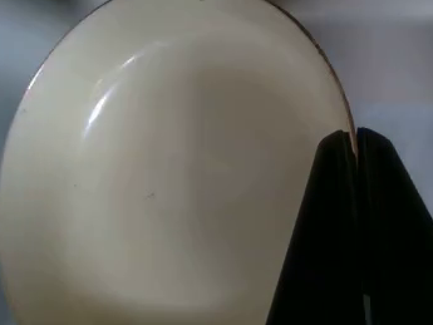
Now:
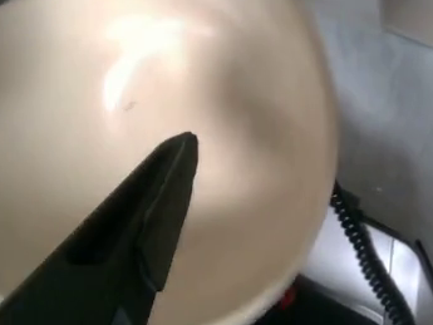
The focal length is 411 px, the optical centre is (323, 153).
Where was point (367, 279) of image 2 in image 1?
out of view
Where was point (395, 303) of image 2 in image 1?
out of view
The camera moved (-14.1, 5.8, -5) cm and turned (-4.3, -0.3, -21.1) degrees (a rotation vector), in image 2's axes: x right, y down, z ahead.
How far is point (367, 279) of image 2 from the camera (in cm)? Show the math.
Same point in image 1: out of view, so can't triangulate
Estimated depth ≈ 45.6 cm
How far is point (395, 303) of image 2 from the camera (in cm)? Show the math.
Same point in image 1: out of view, so can't triangulate
Estimated depth ≈ 45.1 cm
